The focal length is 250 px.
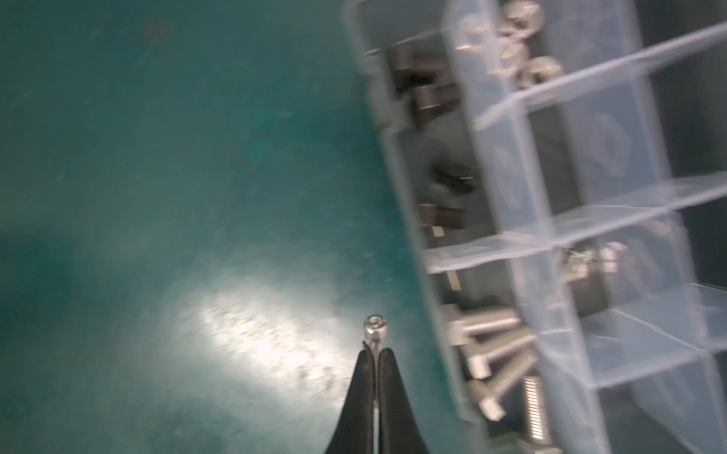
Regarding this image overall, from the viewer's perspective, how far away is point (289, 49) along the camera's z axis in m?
0.184

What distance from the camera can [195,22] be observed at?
18.4 centimetres

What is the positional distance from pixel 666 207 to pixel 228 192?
10.66 inches

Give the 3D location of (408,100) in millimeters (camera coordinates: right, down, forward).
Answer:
(26, -79, 180)

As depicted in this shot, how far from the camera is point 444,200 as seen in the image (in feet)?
0.607

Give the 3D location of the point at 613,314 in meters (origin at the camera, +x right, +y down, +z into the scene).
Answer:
(0.172, 0.064, 0.182)

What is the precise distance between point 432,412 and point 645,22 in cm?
30.3

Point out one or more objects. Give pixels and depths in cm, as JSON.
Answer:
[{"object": "thin screw", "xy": [376, 326], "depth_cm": 9.4}]

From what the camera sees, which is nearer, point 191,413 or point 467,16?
point 467,16

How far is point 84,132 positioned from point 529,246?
12.17 inches

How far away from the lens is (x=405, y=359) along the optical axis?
0.623ft

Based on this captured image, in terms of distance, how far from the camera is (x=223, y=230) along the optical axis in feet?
0.617

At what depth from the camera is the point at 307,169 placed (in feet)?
0.612

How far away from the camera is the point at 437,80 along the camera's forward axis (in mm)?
176

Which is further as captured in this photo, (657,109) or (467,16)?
(657,109)

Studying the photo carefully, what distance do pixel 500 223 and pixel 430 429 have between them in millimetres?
154

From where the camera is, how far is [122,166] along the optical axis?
18.8 centimetres
